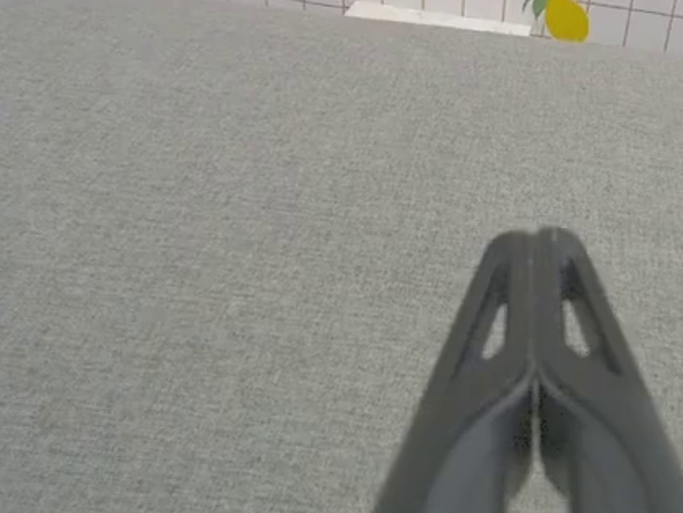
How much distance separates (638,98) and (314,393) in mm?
222

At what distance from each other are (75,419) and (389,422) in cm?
8.4

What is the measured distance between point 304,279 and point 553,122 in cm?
13.9

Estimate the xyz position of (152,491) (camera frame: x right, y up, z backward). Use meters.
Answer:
(-0.046, -0.058, -0.216)

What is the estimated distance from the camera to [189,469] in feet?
0.72

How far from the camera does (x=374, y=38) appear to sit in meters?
0.42

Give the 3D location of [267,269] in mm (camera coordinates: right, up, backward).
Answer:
(-23, -4, -272)

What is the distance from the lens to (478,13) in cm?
92.3

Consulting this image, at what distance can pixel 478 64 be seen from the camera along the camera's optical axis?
0.39 meters

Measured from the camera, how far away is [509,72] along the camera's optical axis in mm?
379

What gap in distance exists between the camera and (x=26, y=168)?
12.84 inches

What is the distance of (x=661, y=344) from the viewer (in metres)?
0.23

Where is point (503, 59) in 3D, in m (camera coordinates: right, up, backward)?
(0.081, 0.101, -0.393)

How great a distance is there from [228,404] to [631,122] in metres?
0.21

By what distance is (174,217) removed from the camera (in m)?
0.30

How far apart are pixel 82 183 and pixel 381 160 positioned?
11.0 cm

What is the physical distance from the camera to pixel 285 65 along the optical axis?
0.39 meters

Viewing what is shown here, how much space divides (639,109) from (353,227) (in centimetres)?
15.3
